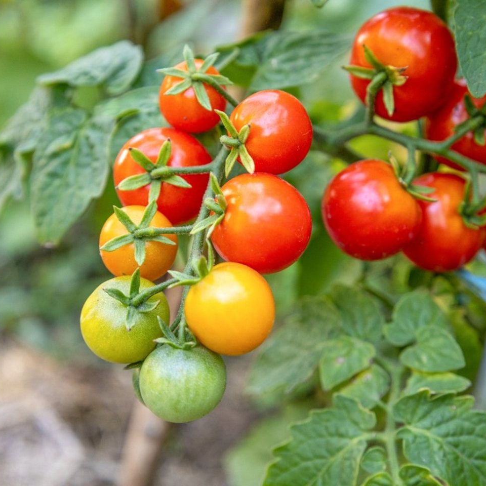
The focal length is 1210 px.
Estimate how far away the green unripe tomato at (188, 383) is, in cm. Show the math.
Endpoints: (138, 382), (226, 382)
Physical size ≈ 2.2 cm
Size in pixels = 226 - 138 = 88 px
Depth = focal length * physical size / size in pixels = 1210 * 2.2 / 88 = 30.2 cm
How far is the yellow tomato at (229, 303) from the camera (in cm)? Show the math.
Endpoints: (229, 262), (229, 356)
Physical size ≈ 2.4 cm
Size in pixels = 356 - 262 = 94 px
Depth = focal length * physical size / size in pixels = 1210 * 2.4 / 94 = 30.9 cm
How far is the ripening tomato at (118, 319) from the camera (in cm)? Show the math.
Endpoints: (124, 275), (124, 364)
Physical size ≈ 2.2 cm
Size in pixels = 364 - 275 = 89 px
Depth = focal length * physical size / size in pixels = 1210 * 2.2 / 89 = 29.9 cm
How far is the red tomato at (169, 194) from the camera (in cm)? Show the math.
Endpoints: (117, 155), (206, 189)
Physical size ≈ 2.7 cm
Size in pixels = sqrt((206 - 117)^2 + (189 - 155)^2) = 95 px
Depth = focal length * physical size / size in pixels = 1210 * 2.7 / 95 = 34.4 cm
